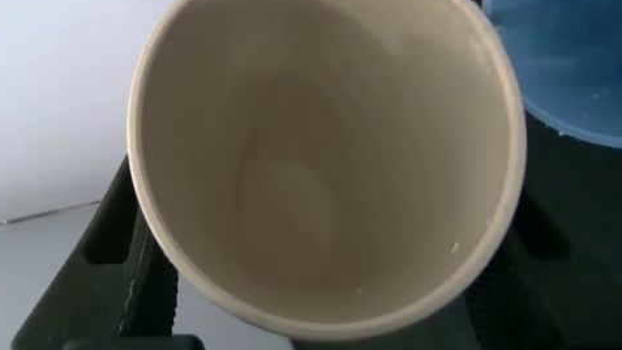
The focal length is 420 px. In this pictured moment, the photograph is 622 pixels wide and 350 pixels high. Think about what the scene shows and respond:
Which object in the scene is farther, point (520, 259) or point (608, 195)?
point (608, 195)

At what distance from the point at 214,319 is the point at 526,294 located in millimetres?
392

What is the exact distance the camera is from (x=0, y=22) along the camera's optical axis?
0.691 feet

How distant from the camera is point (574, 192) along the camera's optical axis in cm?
22.5

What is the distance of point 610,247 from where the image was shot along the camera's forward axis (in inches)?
8.59

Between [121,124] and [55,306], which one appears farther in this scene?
[121,124]

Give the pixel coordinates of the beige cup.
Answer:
[325, 133]

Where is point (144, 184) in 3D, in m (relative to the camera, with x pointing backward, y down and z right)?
(-0.069, 0.002, -0.028)

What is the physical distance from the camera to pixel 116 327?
0.066 meters

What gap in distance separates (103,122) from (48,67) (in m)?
0.070

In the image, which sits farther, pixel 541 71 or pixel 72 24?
pixel 72 24

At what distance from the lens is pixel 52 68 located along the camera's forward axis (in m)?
0.249

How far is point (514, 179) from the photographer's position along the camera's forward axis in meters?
0.073

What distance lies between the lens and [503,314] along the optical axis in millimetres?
86

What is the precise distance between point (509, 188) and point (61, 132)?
1.033 feet

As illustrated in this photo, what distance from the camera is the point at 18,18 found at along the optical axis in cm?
21.4

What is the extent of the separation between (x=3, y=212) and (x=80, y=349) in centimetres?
36.1

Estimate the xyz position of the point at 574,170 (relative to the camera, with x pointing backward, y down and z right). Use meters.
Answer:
(-0.223, -0.003, 0.131)
